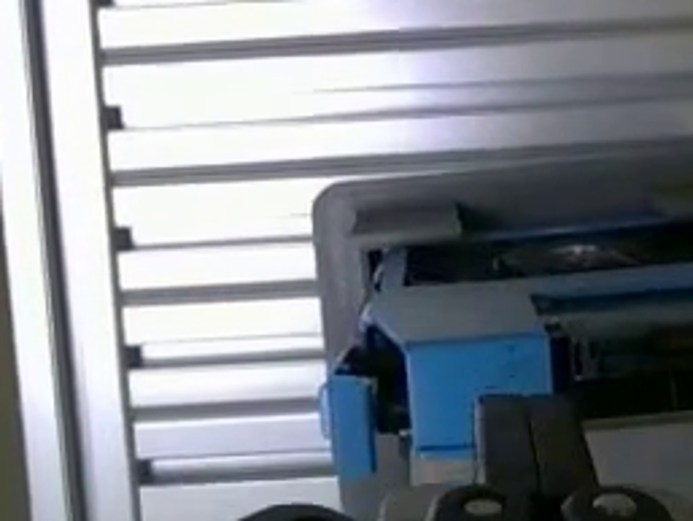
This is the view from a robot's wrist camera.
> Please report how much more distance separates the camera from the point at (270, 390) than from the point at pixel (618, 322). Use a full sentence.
The camera's distance to the point at (270, 390) is greater than its distance to the point at pixel (618, 322) by 16.0 cm.
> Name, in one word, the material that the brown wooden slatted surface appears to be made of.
Metal
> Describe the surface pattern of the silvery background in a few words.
Parallel grooves or slats
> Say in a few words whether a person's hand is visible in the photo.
No, no hand is visible.
